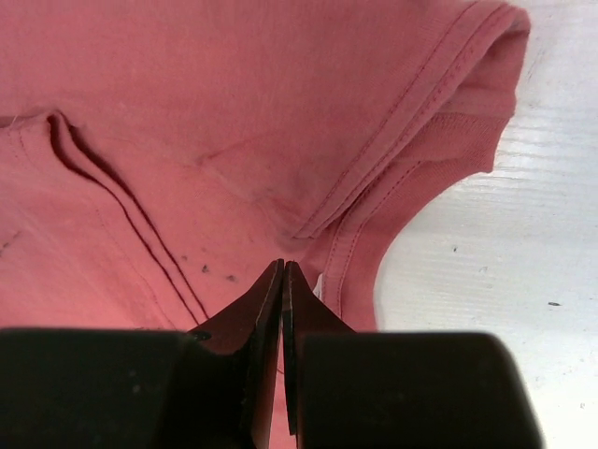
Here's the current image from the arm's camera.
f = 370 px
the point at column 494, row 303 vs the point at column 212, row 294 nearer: point at column 494, row 303
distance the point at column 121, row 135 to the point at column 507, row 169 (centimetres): 16
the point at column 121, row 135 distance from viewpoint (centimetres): 16
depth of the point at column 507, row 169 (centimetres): 13
